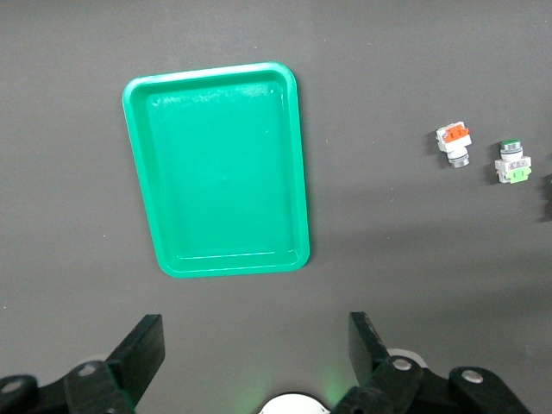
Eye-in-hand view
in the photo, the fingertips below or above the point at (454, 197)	below
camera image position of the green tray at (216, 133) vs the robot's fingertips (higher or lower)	higher
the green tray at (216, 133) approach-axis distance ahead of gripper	38.7 cm
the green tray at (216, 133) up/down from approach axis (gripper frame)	up by 15.3 cm
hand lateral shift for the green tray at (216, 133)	left by 9.1 cm
